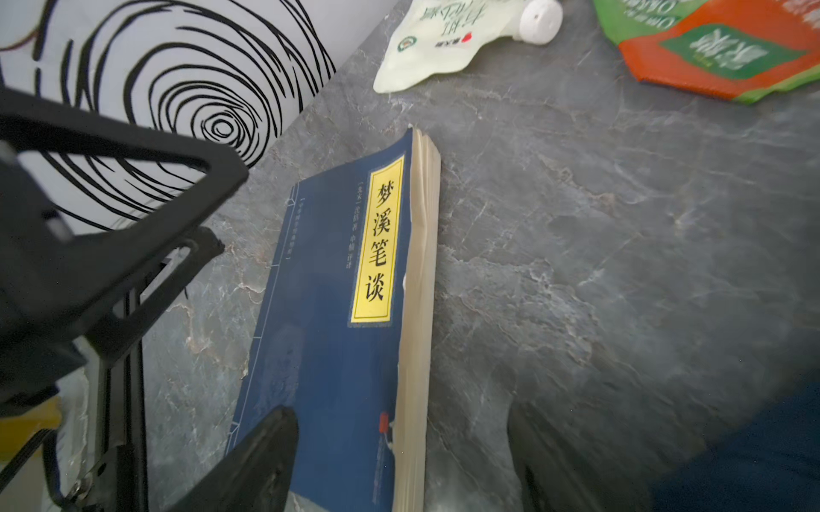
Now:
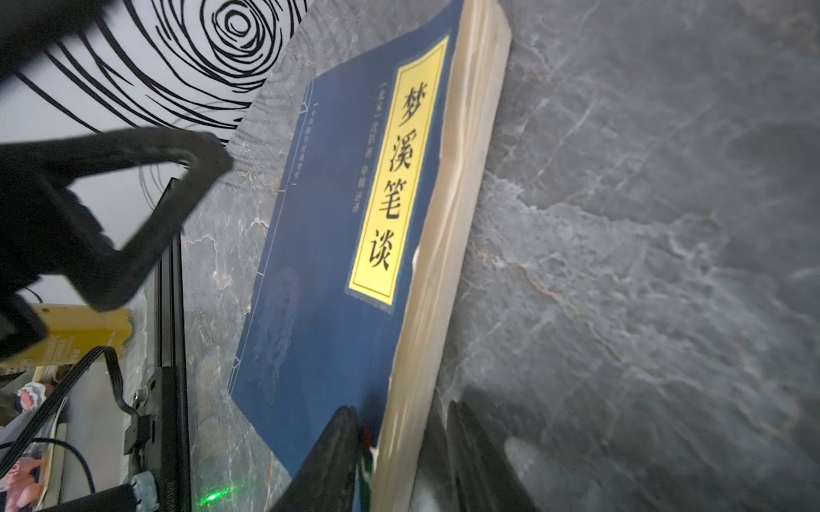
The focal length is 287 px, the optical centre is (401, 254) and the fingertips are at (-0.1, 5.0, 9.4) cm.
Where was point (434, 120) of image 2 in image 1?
[403, 201]
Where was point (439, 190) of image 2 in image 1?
[414, 240]
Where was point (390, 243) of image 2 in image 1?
[382, 281]
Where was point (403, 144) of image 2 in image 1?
[382, 217]
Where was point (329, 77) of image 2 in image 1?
[315, 180]
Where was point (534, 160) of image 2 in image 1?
[459, 233]
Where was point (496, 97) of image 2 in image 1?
[438, 192]
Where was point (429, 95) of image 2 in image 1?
[396, 188]
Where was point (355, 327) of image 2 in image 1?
[361, 348]
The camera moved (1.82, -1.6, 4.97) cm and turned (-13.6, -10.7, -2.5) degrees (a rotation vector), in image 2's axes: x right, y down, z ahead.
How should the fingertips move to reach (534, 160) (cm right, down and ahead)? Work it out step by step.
Match in image 1: (459, 233)
Lens distortion: small
Without the rotation = (459, 233) rotated by (13.6, 10.7, 2.5) degrees = (525, 162)
Parallax in x = 525 - 534 = -9 px, too small to triangulate
Depth ≈ 9.8 cm
Right of the camera ≈ 4.6 cm
Down from the camera ≈ -3.0 cm
Offset = (right, down, depth) - fingertips = (4.6, -3.0, 9.8) - (-0.1, 5.0, 9.4) = (4.7, -8.0, 0.4) cm
Would closing now pinch that exact spot? no
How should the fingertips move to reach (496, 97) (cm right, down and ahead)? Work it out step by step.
Match in image 1: (438, 192)
Lens distortion: small, but non-square pixels can throw off triangulation
Depth ≈ 10.3 cm
Right of the camera ≈ 3.5 cm
Down from the camera ≈ -5.3 cm
Offset = (right, down, depth) - fingertips = (3.5, -5.3, 10.3) - (-0.1, 5.0, 9.4) = (3.6, -10.3, 0.9) cm
Would closing now pinch that exact spot? no
